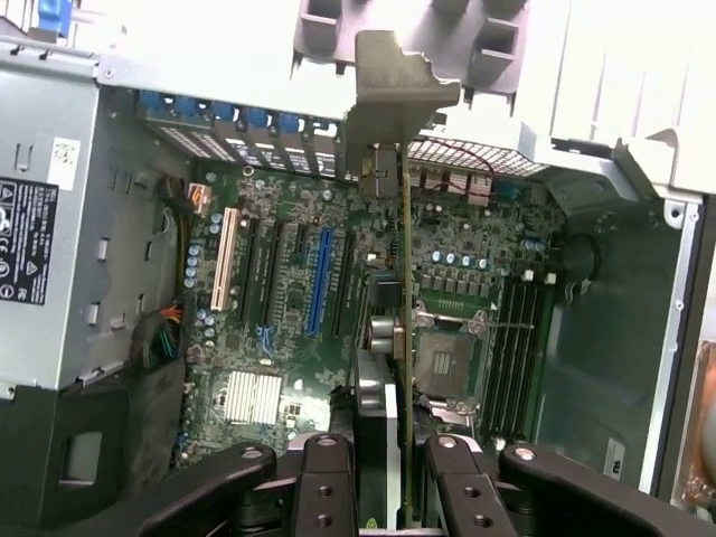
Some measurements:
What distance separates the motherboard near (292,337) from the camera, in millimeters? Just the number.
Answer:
380
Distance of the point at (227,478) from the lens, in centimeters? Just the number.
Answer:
9.0
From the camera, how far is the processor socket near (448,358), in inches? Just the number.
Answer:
15.2
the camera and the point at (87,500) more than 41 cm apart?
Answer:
no
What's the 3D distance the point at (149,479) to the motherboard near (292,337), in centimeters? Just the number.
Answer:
14.8
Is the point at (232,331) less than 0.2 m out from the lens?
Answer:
no
